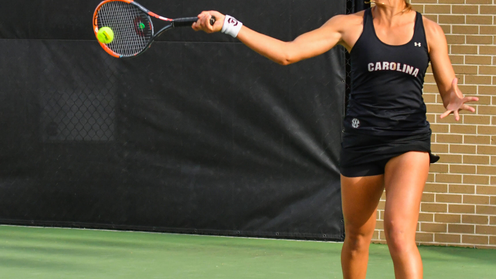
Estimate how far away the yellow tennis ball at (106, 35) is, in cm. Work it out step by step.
Edge pixels: (96, 35), (114, 35)
Actual size ≈ 10.4 cm
Size in the image = 114 - 96 = 18 px
Focal length ≈ 1440 px
Depth = focal length · actual size / size in the image = 1440 · 10.4 / 18 = 832.0 cm
